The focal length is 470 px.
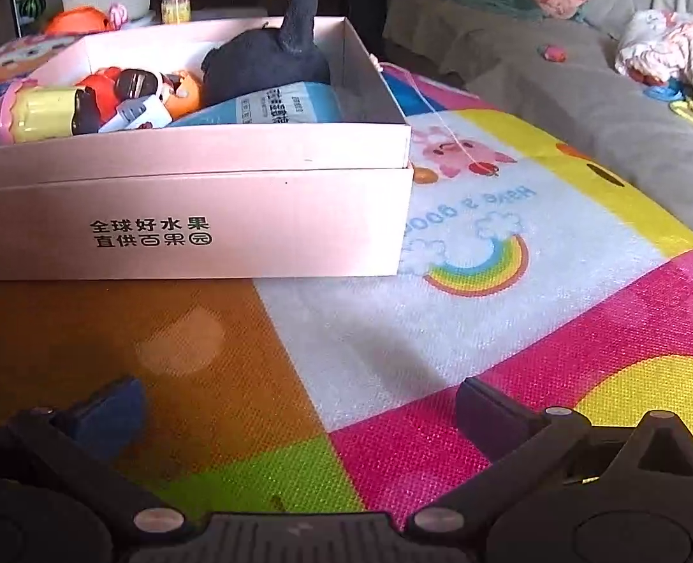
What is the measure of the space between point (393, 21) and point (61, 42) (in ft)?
4.847

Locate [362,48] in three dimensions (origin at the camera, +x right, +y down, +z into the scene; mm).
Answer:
(11, -123, 232)

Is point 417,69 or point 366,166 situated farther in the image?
point 417,69

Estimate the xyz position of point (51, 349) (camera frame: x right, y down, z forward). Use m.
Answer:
(-0.112, 0.027, 0.155)

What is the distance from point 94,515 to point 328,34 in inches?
12.19

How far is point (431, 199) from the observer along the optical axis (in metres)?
0.239

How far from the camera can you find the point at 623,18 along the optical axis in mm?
1156

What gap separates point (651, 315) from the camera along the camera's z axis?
0.178m

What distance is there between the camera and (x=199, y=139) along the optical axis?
14.9 cm

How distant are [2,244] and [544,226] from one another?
25.3 centimetres

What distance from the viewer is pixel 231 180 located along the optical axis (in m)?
0.159

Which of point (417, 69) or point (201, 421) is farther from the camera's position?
point (417, 69)

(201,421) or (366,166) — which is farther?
(366,166)

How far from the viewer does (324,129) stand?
15.3 centimetres

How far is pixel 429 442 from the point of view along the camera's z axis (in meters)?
0.143

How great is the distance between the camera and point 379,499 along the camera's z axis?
0.418ft

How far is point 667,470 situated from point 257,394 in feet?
0.401

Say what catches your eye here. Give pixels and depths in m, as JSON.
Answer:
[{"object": "colourful cartoon mat", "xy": [516, 348], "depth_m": 0.170}, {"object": "pale pink box", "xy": [178, 214], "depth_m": 0.165}, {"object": "grey sofa", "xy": [579, 48], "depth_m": 0.971}, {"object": "black plush swan", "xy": [273, 55], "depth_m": 0.231}, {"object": "blue packet", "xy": [267, 109], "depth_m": 0.201}]
